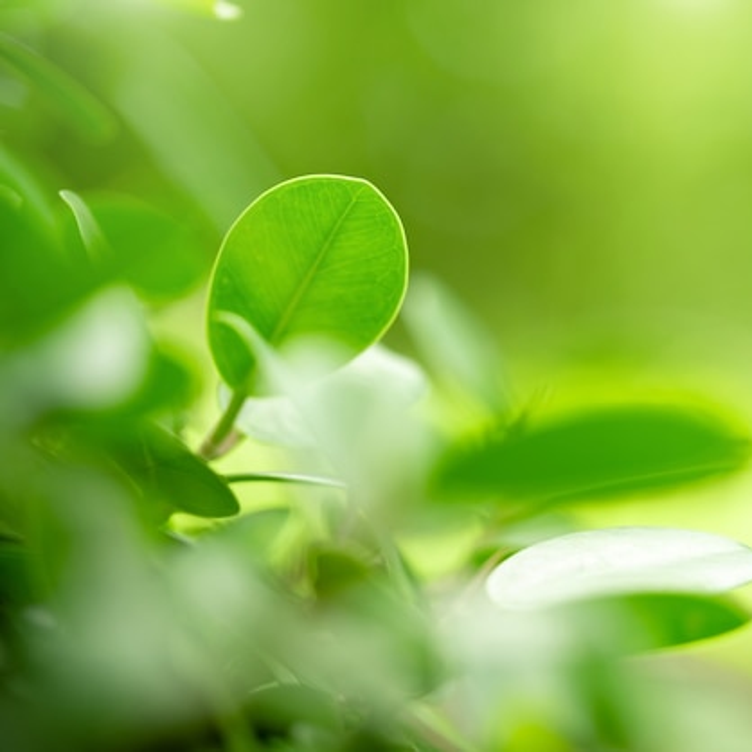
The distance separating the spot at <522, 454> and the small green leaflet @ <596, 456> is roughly 12mm.
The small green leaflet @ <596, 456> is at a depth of 260mm.
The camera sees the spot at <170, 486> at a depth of 314mm.
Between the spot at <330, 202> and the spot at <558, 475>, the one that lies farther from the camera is the spot at <330, 202>.
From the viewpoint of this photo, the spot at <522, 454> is 256mm away.
